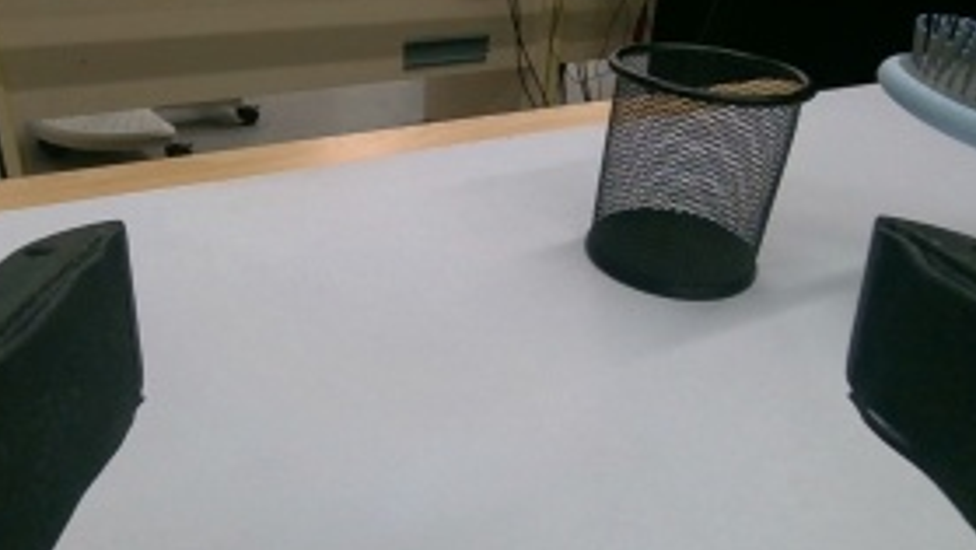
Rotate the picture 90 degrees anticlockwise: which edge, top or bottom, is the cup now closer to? top
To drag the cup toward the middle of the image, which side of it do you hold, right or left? left
